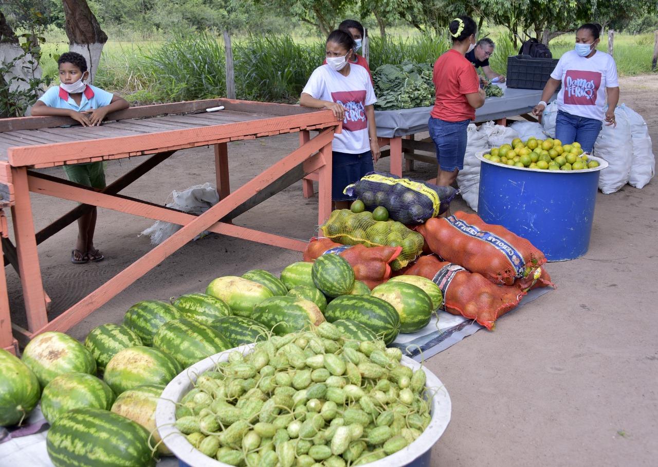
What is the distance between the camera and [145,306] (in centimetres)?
332

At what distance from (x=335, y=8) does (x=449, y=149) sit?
1330 centimetres

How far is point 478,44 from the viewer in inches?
344

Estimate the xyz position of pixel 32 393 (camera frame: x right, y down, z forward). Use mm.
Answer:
(-1319, 712, 2625)

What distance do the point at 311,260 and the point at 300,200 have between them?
105 inches

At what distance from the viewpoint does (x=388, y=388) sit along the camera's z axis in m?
2.21

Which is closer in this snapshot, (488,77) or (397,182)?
(397,182)

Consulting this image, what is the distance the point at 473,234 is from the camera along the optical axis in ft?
13.4

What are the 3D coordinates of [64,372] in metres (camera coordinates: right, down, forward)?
(-1.23, 0.65, 2.75)

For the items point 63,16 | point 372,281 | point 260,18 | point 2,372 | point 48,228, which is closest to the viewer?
point 2,372

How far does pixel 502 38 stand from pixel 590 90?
11051 millimetres

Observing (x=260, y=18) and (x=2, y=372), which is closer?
(x=2, y=372)

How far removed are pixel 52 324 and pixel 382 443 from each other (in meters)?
2.14

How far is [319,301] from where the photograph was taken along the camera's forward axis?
3.54 meters

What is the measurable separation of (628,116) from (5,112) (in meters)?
7.92

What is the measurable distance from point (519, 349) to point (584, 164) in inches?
81.1

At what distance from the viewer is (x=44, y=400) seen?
2.57m

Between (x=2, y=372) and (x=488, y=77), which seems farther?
(x=488, y=77)

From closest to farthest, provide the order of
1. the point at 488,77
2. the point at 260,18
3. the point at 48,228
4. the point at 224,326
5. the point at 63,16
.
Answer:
1. the point at 224,326
2. the point at 48,228
3. the point at 488,77
4. the point at 63,16
5. the point at 260,18

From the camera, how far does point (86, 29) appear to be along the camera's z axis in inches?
314

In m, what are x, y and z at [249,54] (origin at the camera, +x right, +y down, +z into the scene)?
(-1.62, -3.66, 12.05)

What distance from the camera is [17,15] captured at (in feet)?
56.4

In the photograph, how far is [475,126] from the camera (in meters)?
6.84
